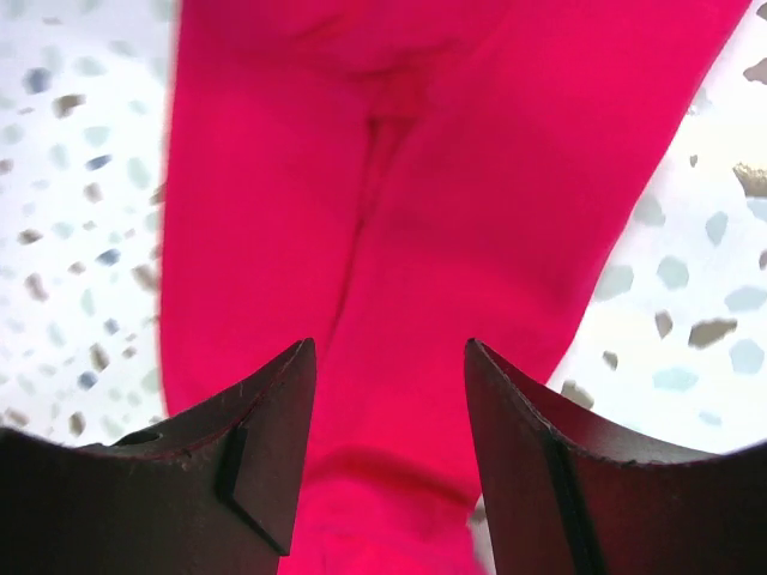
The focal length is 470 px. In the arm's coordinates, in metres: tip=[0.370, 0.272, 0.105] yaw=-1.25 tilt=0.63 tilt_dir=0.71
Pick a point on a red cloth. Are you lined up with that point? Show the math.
Red cloth: at (405, 179)
Spot straight below the gripper: (438, 280)
Offset right in the picture ≈ -0.016 m
Offset up in the picture ≈ 0.047 m
Picture right, in the arm's axes = (cos(yaw), sin(yaw)) = (cos(-1.25), sin(-1.25)) = (0.315, -0.949)
Picture up, in the arm's axes = (-sin(yaw), cos(yaw)) = (0.949, 0.315)
Move = offset right · picture right + offset up · picture up = -0.016 · (0.315, -0.949) + 0.047 · (0.949, 0.315) = (0.040, 0.030) m
Target = tip + move = (0.370, 0.272) + (0.040, 0.030) = (0.410, 0.302) m
Distance to move = √(0.040² + 0.030²) = 0.050 m
Lined up (within 0.02 m)? 0.050 ≥ 0.02, so no
